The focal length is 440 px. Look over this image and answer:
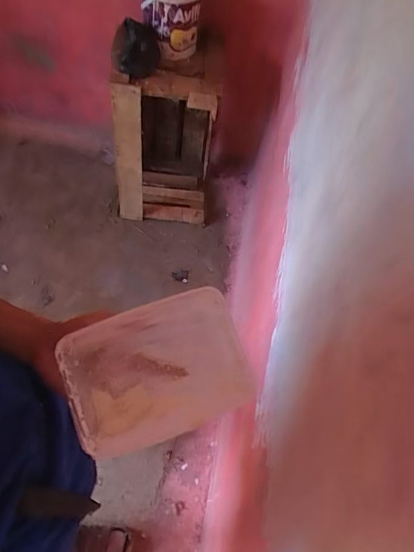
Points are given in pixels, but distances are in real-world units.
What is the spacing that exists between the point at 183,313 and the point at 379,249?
0.676 ft

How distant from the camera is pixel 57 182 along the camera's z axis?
1.770m

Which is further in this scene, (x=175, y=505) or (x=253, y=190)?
(x=253, y=190)

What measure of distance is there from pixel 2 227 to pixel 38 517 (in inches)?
57.90

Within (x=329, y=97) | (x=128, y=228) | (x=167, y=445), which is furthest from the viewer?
(x=128, y=228)

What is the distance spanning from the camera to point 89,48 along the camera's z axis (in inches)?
61.09

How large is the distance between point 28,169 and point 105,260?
0.537m

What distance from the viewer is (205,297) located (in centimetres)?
45.2

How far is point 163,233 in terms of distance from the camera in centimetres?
171.1

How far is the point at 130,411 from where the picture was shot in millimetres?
444

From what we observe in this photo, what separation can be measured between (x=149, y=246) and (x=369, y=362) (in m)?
1.391

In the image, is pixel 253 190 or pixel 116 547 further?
pixel 253 190

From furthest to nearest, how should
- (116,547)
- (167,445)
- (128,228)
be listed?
(128,228) > (167,445) > (116,547)

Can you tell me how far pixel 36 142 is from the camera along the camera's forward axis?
1.863 meters

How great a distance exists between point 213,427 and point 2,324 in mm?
1006

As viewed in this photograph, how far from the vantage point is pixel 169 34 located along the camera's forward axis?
1.310m

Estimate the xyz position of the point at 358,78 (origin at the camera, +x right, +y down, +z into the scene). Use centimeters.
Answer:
(24.1, -31.5, 70.2)

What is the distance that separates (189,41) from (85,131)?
69.1cm

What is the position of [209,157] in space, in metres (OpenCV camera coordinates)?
(0.009, -0.496, 1.830)

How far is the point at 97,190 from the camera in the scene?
1.770 m

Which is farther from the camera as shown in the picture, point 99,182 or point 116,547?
point 99,182

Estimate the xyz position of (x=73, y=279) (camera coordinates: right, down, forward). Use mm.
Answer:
(-492, 12, 1619)

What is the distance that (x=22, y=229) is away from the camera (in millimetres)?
1690
